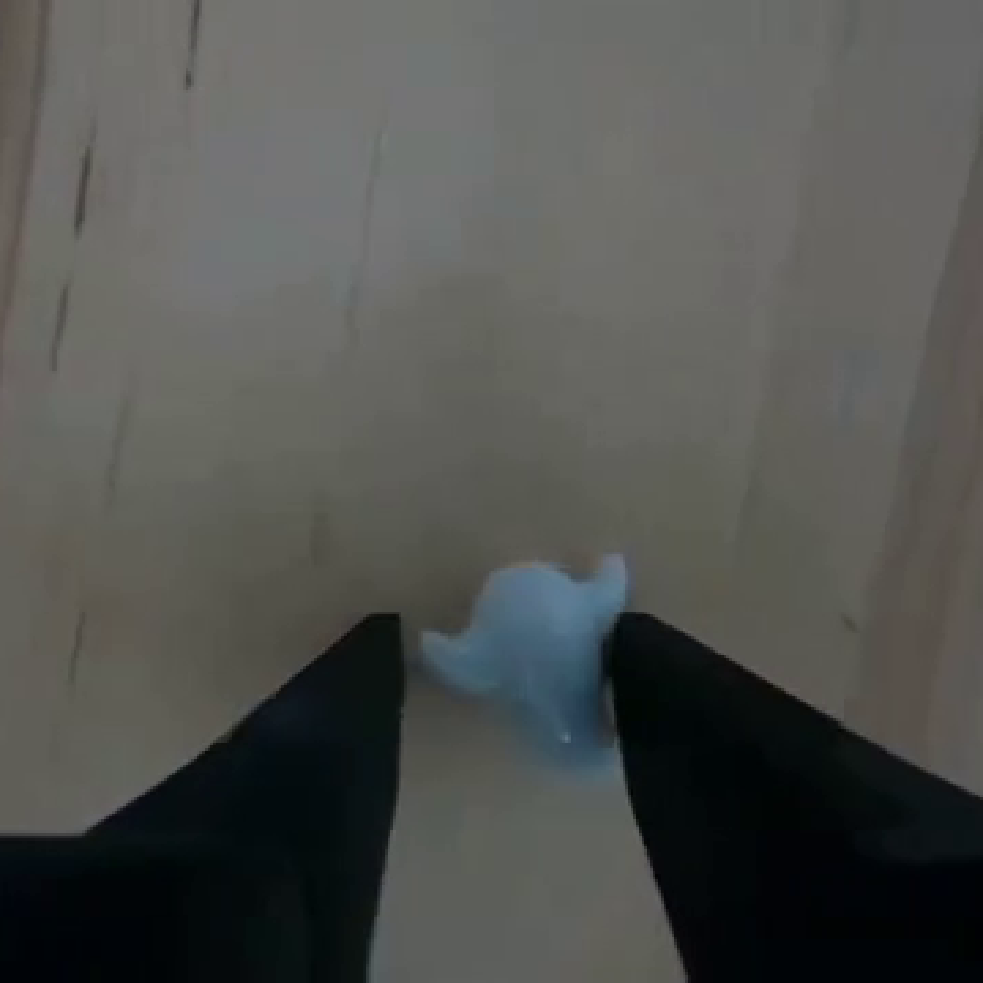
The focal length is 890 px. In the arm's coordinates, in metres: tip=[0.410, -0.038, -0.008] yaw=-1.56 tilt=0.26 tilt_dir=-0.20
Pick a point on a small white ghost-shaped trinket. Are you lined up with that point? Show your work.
Small white ghost-shaped trinket: at (525, 656)
Where the gripper would land: (499, 645)
Error right in the picture ≈ 0.002 m
Error up in the picture ≈ 0.000 m
Picture right, in the arm's axes = (cos(yaw), sin(yaw)) = (cos(-1.56), sin(-1.56)) = (0.011, -1.000)
Picture up, in the arm's axes = (-sin(yaw), cos(yaw)) = (1.000, 0.011)
Move = error right × picture right + error up × picture up = 0.002 × (0.011, -1.000) + 0.000 × (1.000, 0.011) = (0.000, -0.002) m
New position = tip + move = (0.410, -0.038) + (0.000, -0.002) = (0.410, -0.040) m
Distance to move = √(0.000² + (-0.002)²) = 0.002 m
Lined up (within 0.02 m)? 0.002 < 0.02, so yes
